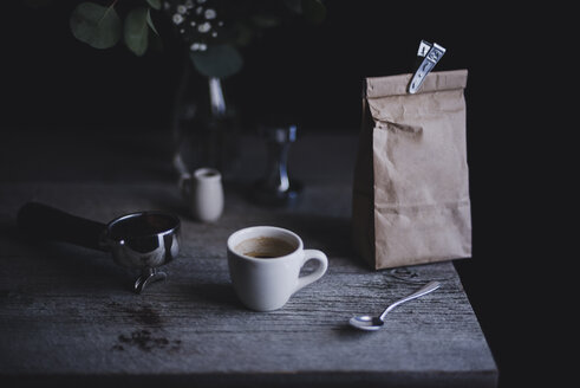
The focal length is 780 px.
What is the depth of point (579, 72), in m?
0.941
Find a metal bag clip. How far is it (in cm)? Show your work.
Position in the image: (425, 64)
Opposite edges: (411, 94), (435, 43)
Apparent span = sqrt((435 - 411)^2 + (94 - 43)^2) = 56 px
True span: about 5.2 cm
Depth = focal length * true span / apparent span = 780 * 5.2 / 56 = 72.4 cm
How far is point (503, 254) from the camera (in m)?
0.957
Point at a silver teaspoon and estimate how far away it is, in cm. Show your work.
Position in the image: (382, 318)
Opposite edges: (354, 327), (440, 283)
Apparent span = sqrt((440 - 354)^2 + (327 - 283)^2) = 97 px
True span: about 8.4 cm
Depth = focal length * true span / apparent span = 780 * 8.4 / 97 = 67.5 cm
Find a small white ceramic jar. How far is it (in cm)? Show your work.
Position in the image: (204, 194)
Opposite edges: (199, 168), (209, 221)
Apparent span = sqrt((209 - 199)^2 + (221 - 168)^2) = 54 px
True span: about 5.9 cm
Depth = focal length * true span / apparent span = 780 * 5.9 / 54 = 85.2 cm
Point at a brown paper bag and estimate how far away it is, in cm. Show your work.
Position in the image: (411, 172)
Opposite edges: (406, 264), (411, 75)
Apparent span = sqrt((411 - 406)^2 + (264 - 75)^2) = 189 px
True span: about 18.2 cm
Depth = focal length * true span / apparent span = 780 * 18.2 / 189 = 75.1 cm
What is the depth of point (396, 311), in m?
0.713
